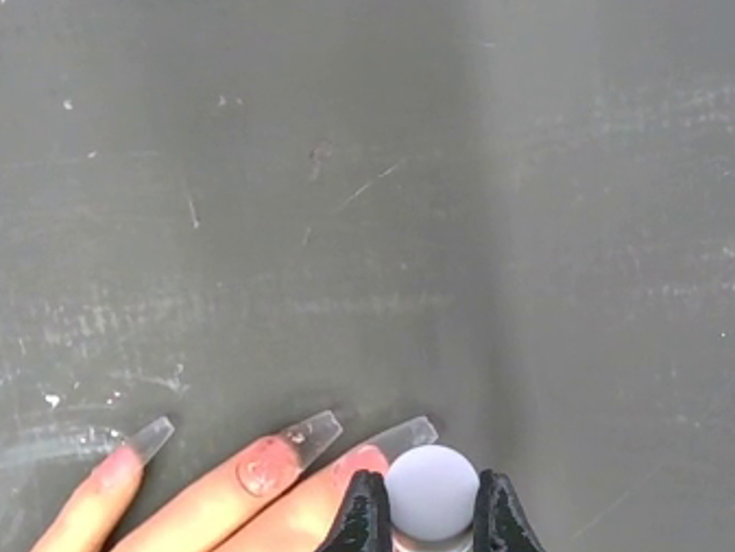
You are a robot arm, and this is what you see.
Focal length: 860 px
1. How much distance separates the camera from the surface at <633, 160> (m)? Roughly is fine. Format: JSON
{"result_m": 0.16}
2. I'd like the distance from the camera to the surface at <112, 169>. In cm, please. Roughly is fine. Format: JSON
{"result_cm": 19}
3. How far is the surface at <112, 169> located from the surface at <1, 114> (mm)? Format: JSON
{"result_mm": 26}
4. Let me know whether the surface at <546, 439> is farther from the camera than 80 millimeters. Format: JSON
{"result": true}
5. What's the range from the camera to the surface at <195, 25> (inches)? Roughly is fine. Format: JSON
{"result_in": 7}
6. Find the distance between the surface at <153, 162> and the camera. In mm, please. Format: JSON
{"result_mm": 183}
